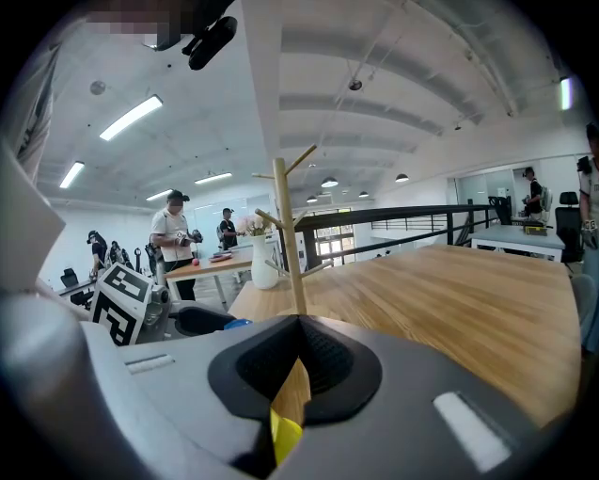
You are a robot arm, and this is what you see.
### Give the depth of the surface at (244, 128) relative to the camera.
The surface at (244, 128) is at a depth of 3.086 meters.

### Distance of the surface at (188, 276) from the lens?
The surface at (188, 276) has a depth from the camera of 0.988 meters.

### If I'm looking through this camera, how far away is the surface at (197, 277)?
The z-distance from the camera to the surface at (197, 277) is 1.012 meters.

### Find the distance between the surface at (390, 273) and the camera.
The estimated depth of the surface at (390, 273) from the camera is 0.478 meters.

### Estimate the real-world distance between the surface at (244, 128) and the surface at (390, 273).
The Euclidean distance from the surface at (244, 128) to the surface at (390, 273) measures 4.403 meters.

